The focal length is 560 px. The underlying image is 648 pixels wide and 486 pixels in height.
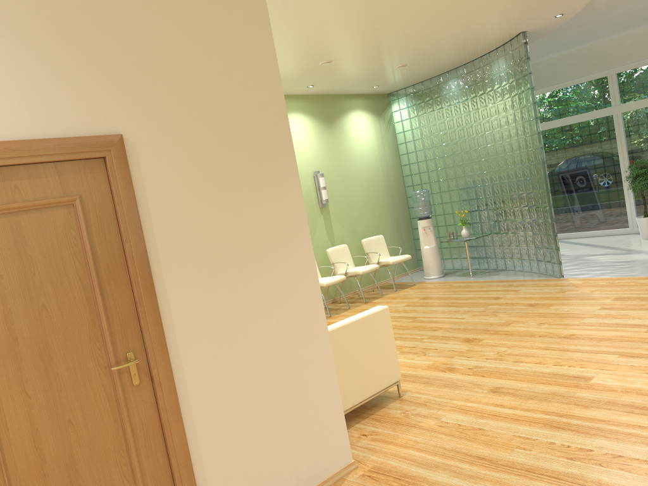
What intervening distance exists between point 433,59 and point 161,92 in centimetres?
620

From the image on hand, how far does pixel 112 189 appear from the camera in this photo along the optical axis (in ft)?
8.33

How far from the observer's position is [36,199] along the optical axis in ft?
7.66

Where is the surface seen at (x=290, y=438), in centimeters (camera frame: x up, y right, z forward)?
(-109, -19, 314)

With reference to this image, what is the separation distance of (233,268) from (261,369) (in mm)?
569

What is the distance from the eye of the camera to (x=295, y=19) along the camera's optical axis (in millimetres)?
5254

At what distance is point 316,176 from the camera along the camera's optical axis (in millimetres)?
8953

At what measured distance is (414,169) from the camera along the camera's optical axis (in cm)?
1027

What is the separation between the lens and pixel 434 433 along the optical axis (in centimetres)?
372

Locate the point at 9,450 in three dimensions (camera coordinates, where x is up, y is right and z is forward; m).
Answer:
(-0.81, -1.23, 2.21)

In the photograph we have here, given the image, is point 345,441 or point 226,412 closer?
point 226,412

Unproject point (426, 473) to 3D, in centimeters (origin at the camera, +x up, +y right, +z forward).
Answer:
(-133, 59, 323)

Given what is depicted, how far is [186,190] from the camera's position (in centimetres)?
281

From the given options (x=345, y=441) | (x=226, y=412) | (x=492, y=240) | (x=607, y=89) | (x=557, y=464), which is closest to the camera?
(x=226, y=412)

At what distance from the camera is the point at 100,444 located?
2.44 m

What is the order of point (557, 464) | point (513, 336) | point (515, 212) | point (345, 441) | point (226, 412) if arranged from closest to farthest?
1. point (226, 412)
2. point (557, 464)
3. point (345, 441)
4. point (513, 336)
5. point (515, 212)

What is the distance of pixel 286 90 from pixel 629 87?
6.15 metres

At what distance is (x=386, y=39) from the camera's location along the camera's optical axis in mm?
6545

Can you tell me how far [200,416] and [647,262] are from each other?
23.0 ft

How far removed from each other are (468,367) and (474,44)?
4.78 m

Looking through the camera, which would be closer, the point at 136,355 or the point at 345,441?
the point at 136,355

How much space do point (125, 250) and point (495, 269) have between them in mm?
7644

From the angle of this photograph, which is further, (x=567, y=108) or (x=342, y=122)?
(x=567, y=108)
